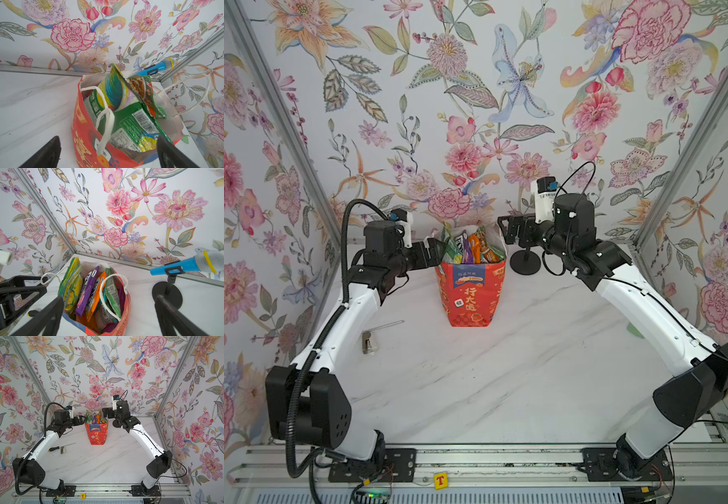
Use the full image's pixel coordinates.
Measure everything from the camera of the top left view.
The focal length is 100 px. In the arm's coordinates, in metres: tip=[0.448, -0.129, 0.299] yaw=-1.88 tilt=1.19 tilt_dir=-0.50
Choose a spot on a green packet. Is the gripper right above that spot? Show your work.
Green packet: at (129, 126)
Spot straight below the gripper: (66, 162)
Offset right in the image ≈ 0.045 m
Offset up in the image ≈ 0.027 m
Image right, in the arm's axes = (cos(yaw), sin(yaw)) = (cos(-1.88), sin(-1.88)) = (-0.304, -0.953)
Image up, in the arm's axes = (-sin(yaw), cos(yaw)) = (0.953, -0.304)
Move = offset right × image right + offset up × image up = 0.045 × (-0.304, -0.953) + 0.027 × (0.953, -0.304) = (0.012, -0.051) m
Target = tip + move = (0.448, -0.129) + (0.012, -0.051) = (0.460, -0.180) m
Distance to move = √(0.012² + (-0.051)²) = 0.052 m
Lined up (within 0.02 m)? 0.052 ≥ 0.02, so no
